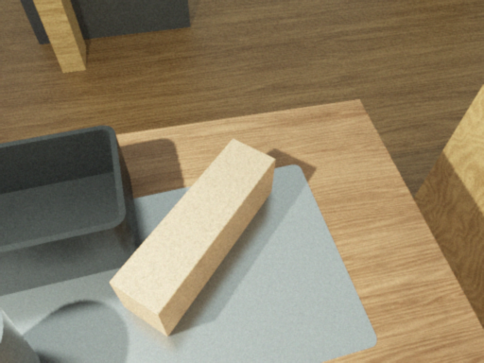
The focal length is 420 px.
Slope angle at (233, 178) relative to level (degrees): 0
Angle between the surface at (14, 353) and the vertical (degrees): 7
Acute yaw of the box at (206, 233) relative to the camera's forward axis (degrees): 31
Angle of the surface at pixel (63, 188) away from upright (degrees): 90
